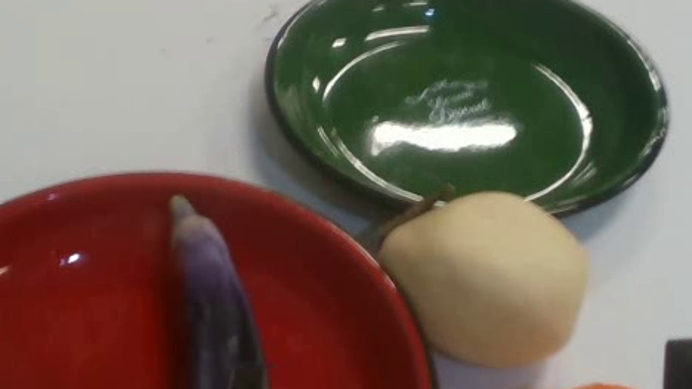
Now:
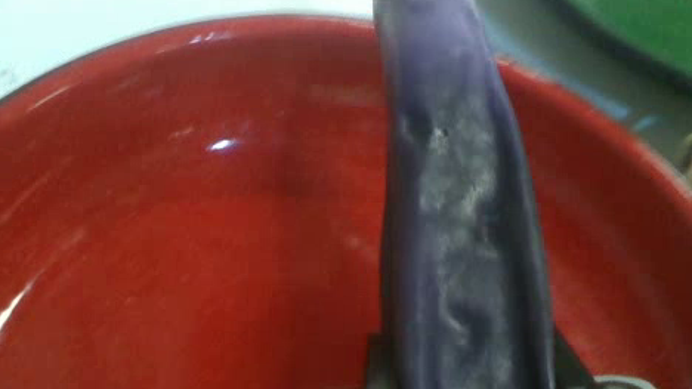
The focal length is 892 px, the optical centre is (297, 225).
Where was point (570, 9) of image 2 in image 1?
[319, 161]
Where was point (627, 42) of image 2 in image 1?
[353, 179]
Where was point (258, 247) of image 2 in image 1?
[115, 319]
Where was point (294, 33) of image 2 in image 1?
[136, 184]
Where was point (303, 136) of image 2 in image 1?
[148, 249]
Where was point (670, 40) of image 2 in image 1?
[402, 179]
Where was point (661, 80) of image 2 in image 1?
[378, 202]
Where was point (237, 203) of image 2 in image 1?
[103, 293]
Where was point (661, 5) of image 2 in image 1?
[398, 157]
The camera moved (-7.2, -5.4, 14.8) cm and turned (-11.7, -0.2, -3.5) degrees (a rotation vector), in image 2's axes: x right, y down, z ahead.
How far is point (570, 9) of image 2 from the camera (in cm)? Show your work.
Same point in image 1: (319, 161)
Lens distortion: small
Without the rotation = (319, 161) rotated by (11.7, 0.2, 3.5) degrees = (333, -26)
Shift in x = 333 − 570 = -237 px
Pixels from centre = 333 − 297 = 36 px
Depth = (focal length × move right − pixels from centre × move ahead) / shift = (892 × (-7.2) − 36 × 14.8) / (-237) = (-6422.4 − 532.8) / (-237) = -6955.2 / (-237) = 29.3 cm
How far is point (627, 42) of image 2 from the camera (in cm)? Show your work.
Same point in image 1: (353, 179)
Lens distortion: small
Without the rotation = (353, 179) rotated by (11.7, 0.2, 3.5) degrees = (366, -4)
Shift in x = 366 − 627 = -261 px
Pixels from centre = 366 − 297 = 69 px
Depth = (focal length × move right − pixels from centre × move ahead) / shift = (892 × (-7.2) − 69 × 14.8) / (-261) = (-6422.4 − 1021.2) / (-261) = -7443.6 / (-261) = 28.5 cm
